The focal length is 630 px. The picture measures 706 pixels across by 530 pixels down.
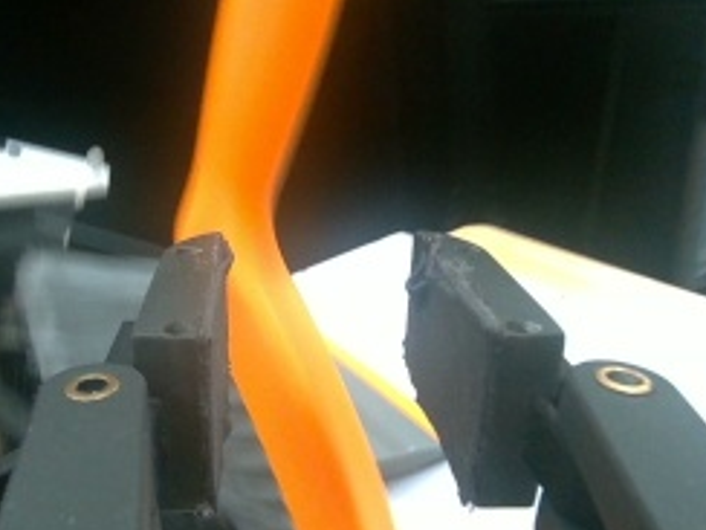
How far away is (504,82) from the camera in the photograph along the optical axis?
1.42 metres

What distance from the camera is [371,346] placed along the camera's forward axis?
0.48 metres

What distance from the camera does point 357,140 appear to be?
44.10 inches

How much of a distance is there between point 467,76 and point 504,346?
1.25m

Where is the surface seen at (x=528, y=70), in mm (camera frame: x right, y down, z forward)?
(367, -412, 1414)

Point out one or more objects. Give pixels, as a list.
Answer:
- orange handle [241,192]

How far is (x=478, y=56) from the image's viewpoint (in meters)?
1.25

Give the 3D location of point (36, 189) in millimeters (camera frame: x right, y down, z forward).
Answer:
(-102, -25, 193)

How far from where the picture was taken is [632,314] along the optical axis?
51.5 centimetres

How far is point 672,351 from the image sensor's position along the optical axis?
1.486 ft

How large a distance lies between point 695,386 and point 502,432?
395 mm

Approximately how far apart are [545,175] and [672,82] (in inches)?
11.96

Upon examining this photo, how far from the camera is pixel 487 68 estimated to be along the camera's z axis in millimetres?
1273

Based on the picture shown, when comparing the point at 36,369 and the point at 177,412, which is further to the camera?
the point at 36,369

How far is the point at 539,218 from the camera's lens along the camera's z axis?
5.072 feet

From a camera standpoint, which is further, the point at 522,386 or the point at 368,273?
the point at 368,273

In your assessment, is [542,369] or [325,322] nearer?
[542,369]

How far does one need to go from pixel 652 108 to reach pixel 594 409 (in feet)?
5.08
